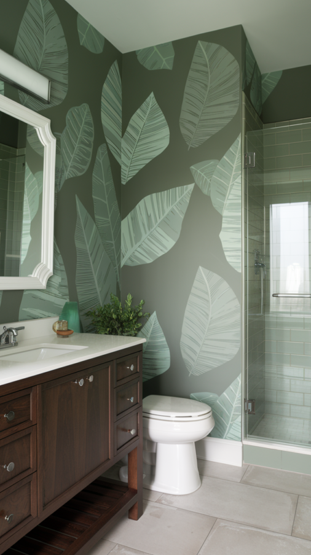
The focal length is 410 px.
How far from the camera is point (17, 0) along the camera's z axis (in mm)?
2054

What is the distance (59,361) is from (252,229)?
176 centimetres

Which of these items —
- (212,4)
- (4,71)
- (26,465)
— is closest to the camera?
(26,465)

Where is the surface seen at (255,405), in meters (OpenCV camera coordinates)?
(0.68, 0.87, 2.73)

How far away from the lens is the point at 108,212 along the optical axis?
290 centimetres

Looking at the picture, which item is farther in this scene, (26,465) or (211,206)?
(211,206)

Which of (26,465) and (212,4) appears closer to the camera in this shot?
(26,465)

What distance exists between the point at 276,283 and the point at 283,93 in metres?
1.67

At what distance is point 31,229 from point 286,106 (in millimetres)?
2421

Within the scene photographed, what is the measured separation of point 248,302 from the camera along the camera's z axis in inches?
107

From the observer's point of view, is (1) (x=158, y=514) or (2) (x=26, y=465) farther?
(1) (x=158, y=514)

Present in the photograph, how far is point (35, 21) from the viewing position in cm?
218

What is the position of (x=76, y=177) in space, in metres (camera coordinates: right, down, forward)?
(-0.49, -0.62, 2.54)

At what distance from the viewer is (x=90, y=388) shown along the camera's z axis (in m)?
1.65

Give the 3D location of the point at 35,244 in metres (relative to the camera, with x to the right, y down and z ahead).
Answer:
(-0.63, -0.17, 2.15)

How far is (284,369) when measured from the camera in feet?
9.20

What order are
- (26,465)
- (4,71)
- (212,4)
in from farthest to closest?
1. (212,4)
2. (4,71)
3. (26,465)

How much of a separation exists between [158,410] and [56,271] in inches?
38.7

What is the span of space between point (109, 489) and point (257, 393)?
1236 millimetres

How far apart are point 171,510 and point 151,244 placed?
169 cm

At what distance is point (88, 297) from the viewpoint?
2.66 m

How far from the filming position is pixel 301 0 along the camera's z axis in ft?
8.18

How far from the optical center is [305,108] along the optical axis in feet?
10.8
